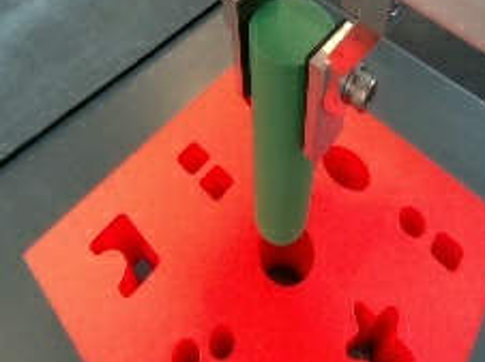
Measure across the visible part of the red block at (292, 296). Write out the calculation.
Physical size ≈ 25.2 cm
Endpoints: (67, 215), (467, 359)
Size in pixels = √((467 − 67)² + (359 − 215)²) = 425 px
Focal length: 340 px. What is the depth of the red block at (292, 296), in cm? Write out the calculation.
Depth = focal length × physical size ÷ size in pixels = 340 × 25.2 ÷ 425 = 20.2 cm
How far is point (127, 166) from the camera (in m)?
0.238
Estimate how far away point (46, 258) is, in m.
0.204
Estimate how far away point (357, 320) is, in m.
0.206
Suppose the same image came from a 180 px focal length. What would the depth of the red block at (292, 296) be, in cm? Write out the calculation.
Depth = focal length × physical size ÷ size in pixels = 180 × 25.2 ÷ 425 = 10.7 cm
